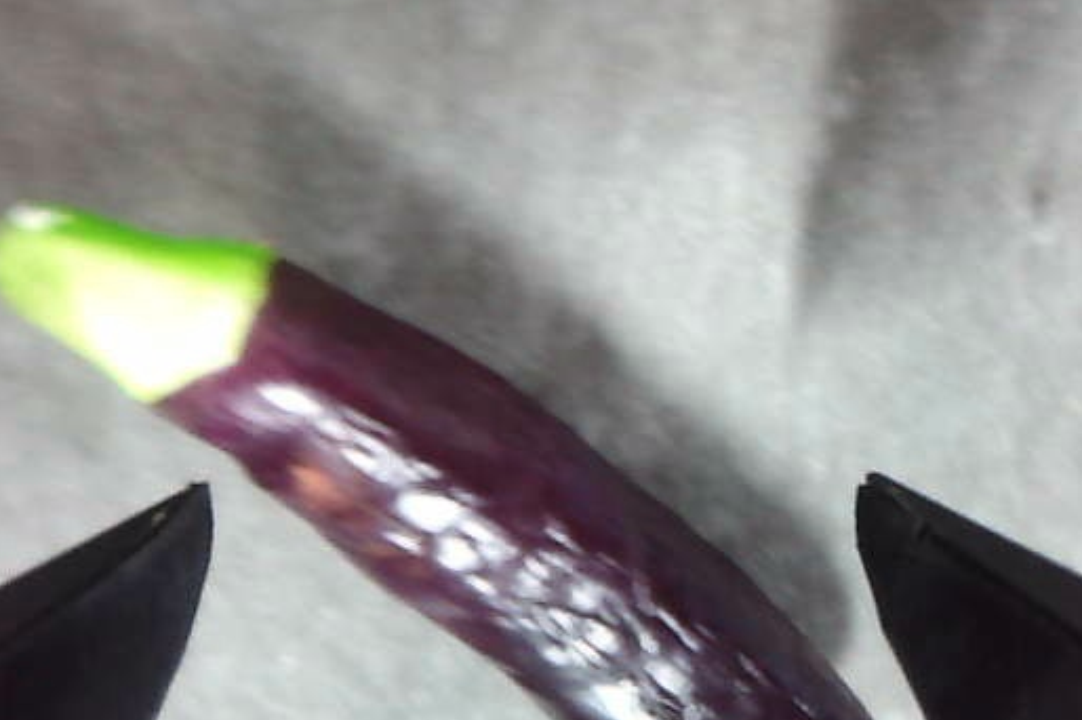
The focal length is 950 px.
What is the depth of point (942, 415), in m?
0.177
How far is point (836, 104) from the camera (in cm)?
15.1
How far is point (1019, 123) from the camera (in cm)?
15.7
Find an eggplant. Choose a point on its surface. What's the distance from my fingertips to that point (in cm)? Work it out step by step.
Where the fingertips would meet: at (537, 510), depth ~ 13.3 cm
Eggplant: at (523, 571), depth ~ 13.5 cm
Ahead = object depth - fingertip depth = 13.5 - 13.3 = 0.2 cm
Right of the fingertips ~ -0.2 cm
Down from the fingertips ~ 0.9 cm
Distance = sqrt(ahead**2 + right**2 + down**2) = sqrt(0.2**2 + (-0.2)**2 + 0.9**2) = 0.9 cm
